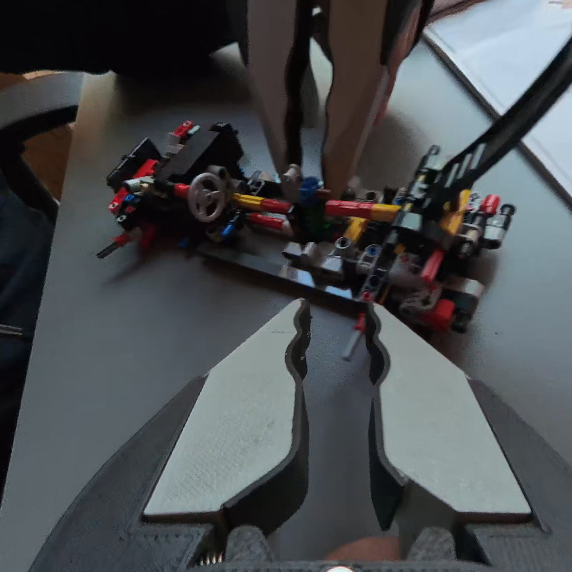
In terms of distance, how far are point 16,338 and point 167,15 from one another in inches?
10.69

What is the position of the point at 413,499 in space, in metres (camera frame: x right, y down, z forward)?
(0.024, 0.040, 0.060)

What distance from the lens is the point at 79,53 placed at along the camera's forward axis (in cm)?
37.6

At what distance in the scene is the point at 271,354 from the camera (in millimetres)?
103

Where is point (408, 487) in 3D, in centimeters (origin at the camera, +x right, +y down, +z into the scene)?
(2.3, 3.8, 6.0)

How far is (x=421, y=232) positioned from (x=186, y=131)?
0.646 feet

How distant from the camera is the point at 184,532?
5.8 centimetres

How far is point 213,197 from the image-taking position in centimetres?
21.6

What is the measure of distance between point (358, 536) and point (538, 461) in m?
0.095

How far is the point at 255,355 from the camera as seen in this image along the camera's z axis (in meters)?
0.104

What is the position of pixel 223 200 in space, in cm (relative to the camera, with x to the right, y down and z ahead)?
(-3.2, -4.4, 21.8)

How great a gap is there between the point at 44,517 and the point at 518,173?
307 mm

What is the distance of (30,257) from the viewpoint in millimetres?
319

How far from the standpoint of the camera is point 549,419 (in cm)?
12.7

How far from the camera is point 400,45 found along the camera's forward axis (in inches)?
6.94

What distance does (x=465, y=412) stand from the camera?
7.6 centimetres
